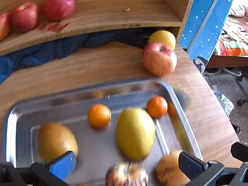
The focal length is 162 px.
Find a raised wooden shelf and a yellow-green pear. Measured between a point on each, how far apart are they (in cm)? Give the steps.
Raised wooden shelf: pixel (104, 12), depth ≈ 30.5 cm
Yellow-green pear: pixel (135, 133), depth ≈ 19.7 cm
Difference across the image ≈ 25.6 cm
Depth difference = 30.5 − 19.7 = 10.8 cm
Distance = √(difference across the image² + depth difference²) = √(25.6² + 10.8²) = 27.8 cm
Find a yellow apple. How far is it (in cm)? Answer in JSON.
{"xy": [162, 37], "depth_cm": 30.5}
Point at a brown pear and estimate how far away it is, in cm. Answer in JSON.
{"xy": [56, 141], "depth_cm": 18.3}
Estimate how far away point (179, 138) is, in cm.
24.7
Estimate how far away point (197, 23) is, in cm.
40.4
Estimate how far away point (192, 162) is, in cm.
10.7
